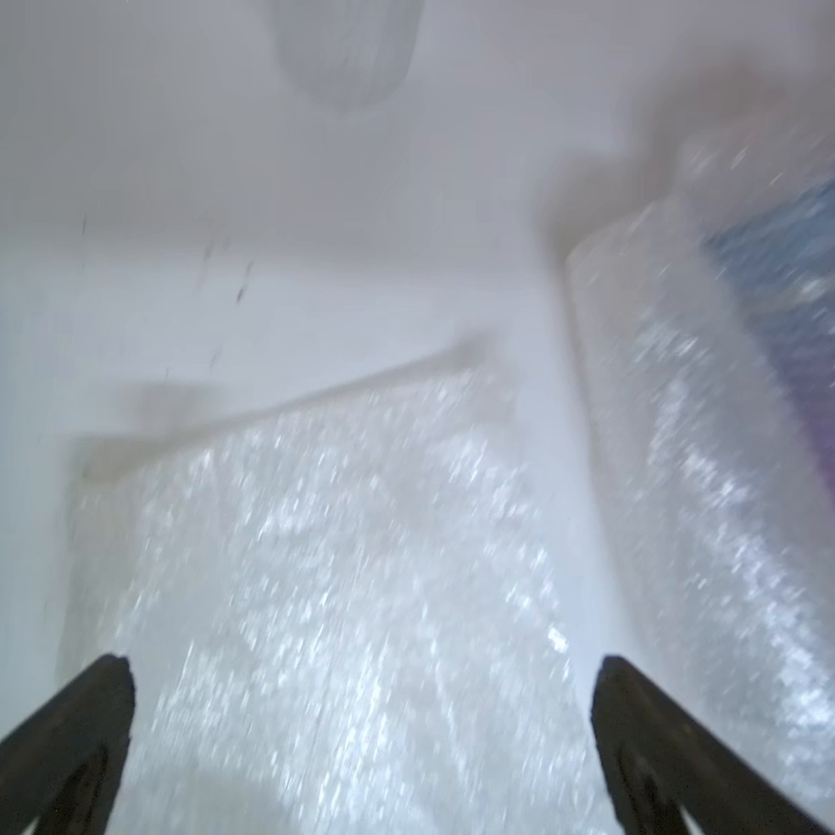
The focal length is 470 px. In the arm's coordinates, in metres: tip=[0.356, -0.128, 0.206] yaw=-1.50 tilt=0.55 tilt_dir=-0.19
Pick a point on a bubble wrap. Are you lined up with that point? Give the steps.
Bubble wrap: pixel (311, 572)
Spot straight below the gripper: (313, 524)
Offset right in the picture ≈ -0.001 m
Offset up in the picture ≈ -0.026 m
Picture right, in the arm's axes = (cos(yaw), sin(yaw)) = (cos(-1.50), sin(-1.50)) = (0.071, -0.997)
Picture up, in the arm's axes = (-sin(yaw), cos(yaw)) = (0.997, 0.071)
Move = offset right × picture right + offset up × picture up = -0.001 × (0.071, -0.997) + (-0.026) × (0.997, 0.071) = (-0.026, -0.001) m
Target = tip + move = (0.356, -0.128) + (-0.026, -0.001) = (0.330, -0.129) m
Length of the move = √((-0.026)² + (-0.001)²) = 0.026 m
Lined up (within 0.02 m)? 0.026 ≥ 0.02, so no
